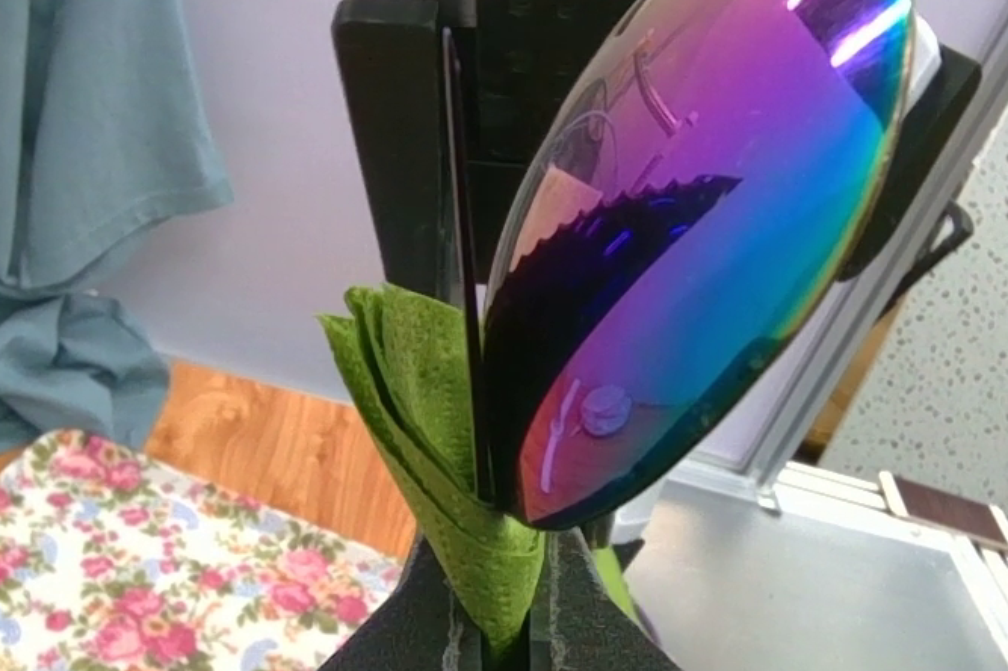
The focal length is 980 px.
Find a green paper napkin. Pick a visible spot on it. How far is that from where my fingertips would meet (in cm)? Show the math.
Where the fingertips would meet: pixel (509, 535), depth ~ 14.9 cm
Green paper napkin: pixel (396, 342), depth ~ 9.9 cm
Ahead = object depth - fingertip depth = 9.9 - 14.9 = -5.0 cm
Right of the fingertips ~ -1.1 cm
Down from the fingertips ~ -2.6 cm
Total distance = sqrt(ahead**2 + right**2 + down**2) = sqrt((-5.0)**2 + (-1.1)**2 + (-2.6)**2) = 5.7 cm
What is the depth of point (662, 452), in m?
0.093
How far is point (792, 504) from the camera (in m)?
0.963
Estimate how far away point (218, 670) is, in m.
0.606
